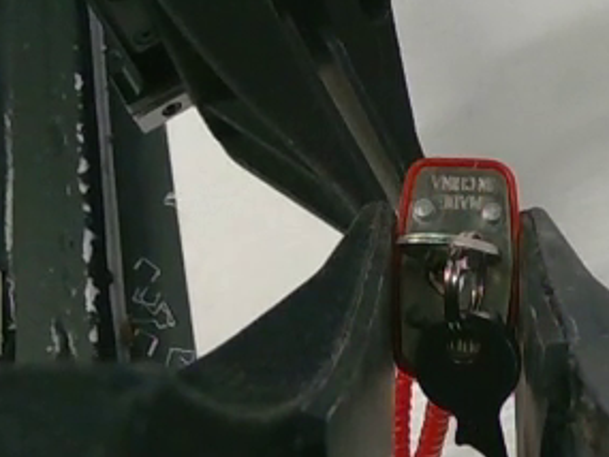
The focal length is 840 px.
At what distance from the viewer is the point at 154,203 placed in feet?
1.315

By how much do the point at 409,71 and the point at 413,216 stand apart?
8.68 inches

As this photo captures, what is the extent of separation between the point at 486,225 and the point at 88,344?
271mm

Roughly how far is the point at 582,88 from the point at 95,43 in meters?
0.262

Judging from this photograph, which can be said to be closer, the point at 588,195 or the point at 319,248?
the point at 588,195

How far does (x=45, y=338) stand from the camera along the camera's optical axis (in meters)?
0.380

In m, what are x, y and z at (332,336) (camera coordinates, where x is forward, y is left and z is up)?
(0.092, -0.003, -0.011)

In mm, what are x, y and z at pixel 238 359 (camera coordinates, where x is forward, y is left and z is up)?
(86, 6, -13)

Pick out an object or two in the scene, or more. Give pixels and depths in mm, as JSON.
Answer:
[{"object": "black key", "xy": [481, 387], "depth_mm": 120}]

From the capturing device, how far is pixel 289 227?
341 mm

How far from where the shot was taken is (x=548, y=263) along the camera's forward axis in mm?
110

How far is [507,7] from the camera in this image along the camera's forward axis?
32.5 cm

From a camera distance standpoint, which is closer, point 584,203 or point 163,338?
point 584,203

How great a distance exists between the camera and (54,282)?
0.390m

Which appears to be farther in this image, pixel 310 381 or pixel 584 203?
pixel 584 203

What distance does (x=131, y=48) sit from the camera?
0.715 feet

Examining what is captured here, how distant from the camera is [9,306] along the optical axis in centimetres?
39.9

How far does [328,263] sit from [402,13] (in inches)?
10.05
